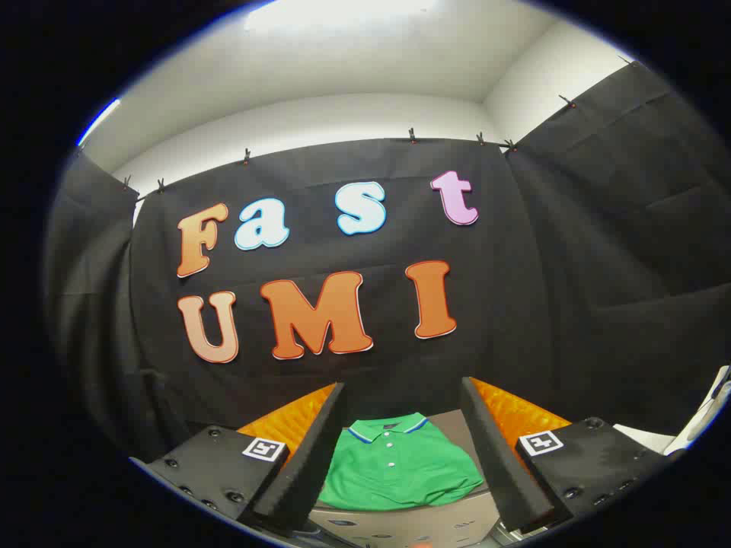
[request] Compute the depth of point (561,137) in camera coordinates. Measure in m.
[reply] 0.696 metres
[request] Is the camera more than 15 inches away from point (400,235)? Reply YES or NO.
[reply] YES
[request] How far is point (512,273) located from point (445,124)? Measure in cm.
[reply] 120.4 centimetres
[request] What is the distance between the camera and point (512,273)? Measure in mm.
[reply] 906 millimetres
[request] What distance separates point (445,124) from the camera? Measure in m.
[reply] 1.293 metres
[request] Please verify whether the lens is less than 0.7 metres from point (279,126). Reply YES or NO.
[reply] NO
